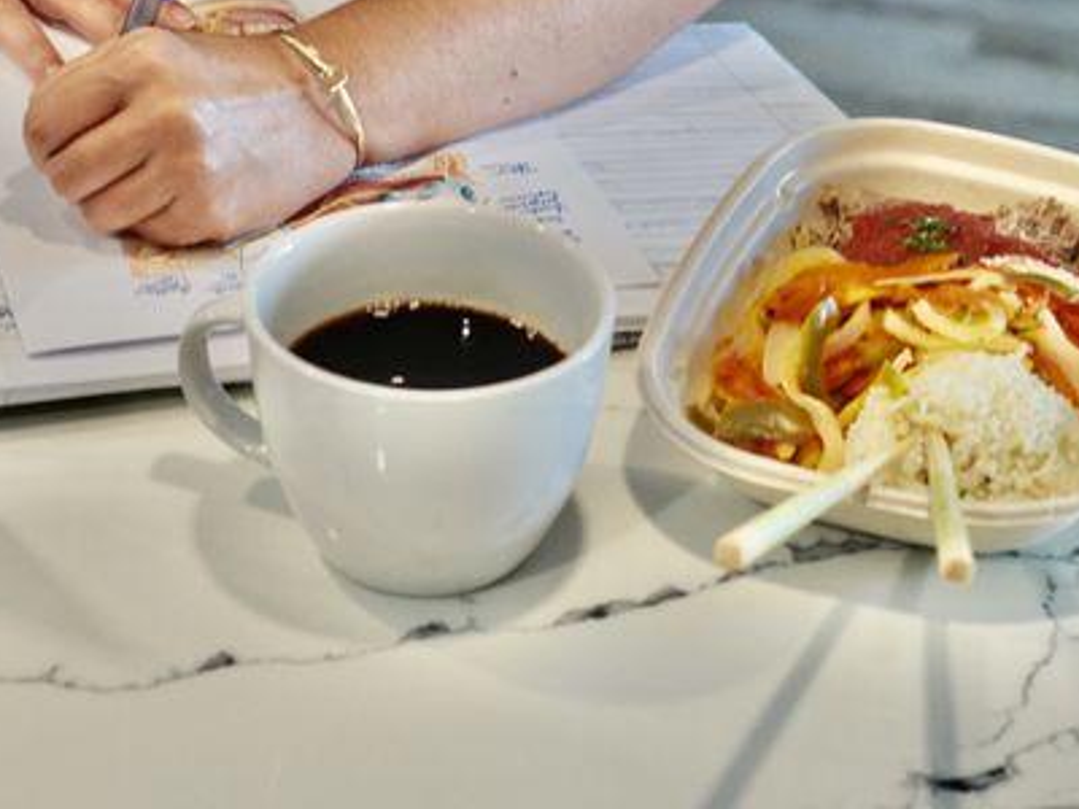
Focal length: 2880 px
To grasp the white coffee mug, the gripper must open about 10 centimeters.
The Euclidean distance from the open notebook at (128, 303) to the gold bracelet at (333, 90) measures 11 centimeters.
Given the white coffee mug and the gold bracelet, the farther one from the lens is the gold bracelet.
